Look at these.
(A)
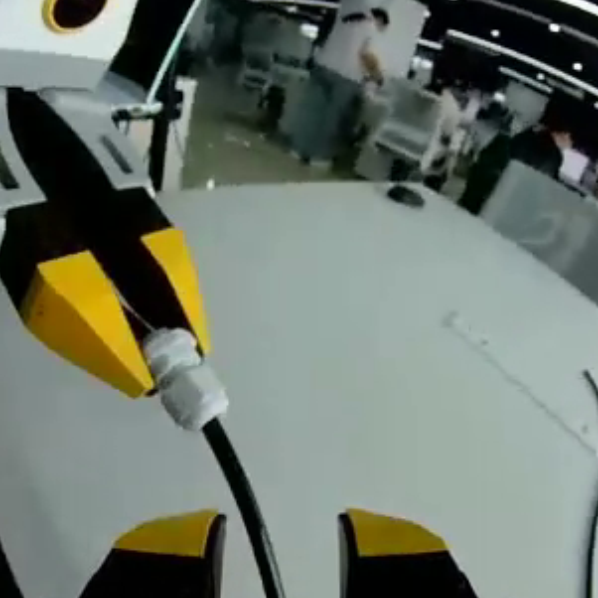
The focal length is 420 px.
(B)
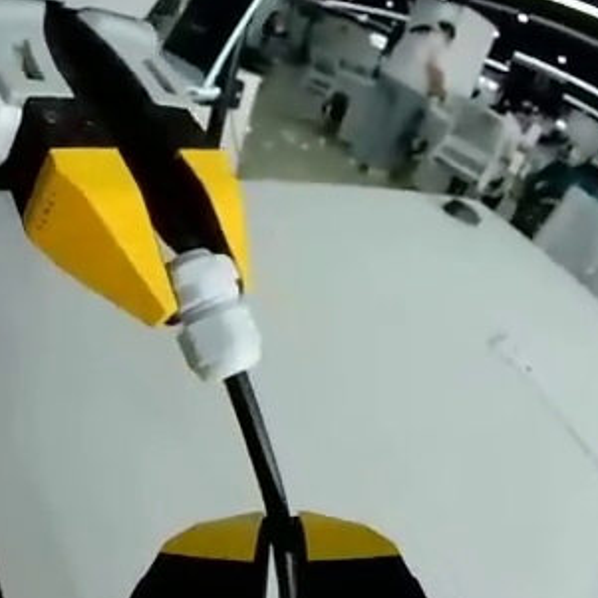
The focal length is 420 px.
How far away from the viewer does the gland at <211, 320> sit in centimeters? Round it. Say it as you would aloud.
ten centimetres
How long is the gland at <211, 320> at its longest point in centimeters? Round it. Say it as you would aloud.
three centimetres
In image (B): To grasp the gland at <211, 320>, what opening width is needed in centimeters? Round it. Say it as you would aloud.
two centimetres
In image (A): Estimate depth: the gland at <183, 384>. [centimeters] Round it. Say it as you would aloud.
twelve centimetres
